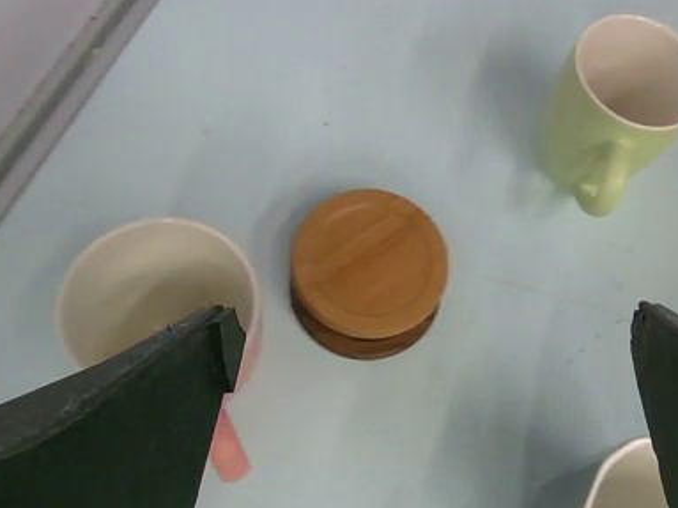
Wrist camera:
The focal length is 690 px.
With the camera turning rightward, would whatever is at the centre of the current view leave the shot earlier or later than the pink mug @ (151, 273)?

later

To list the yellow-green mug @ (631, 89) ahead of the pink mug @ (151, 273) when naming things across the image from one edge to the other, which edge, right or left, do you begin at?

right

Using the usual image convention with the origin at the top-left corner, which has a greater row index: the yellow-green mug @ (631, 89) or the pink mug @ (151, 273)?

the pink mug

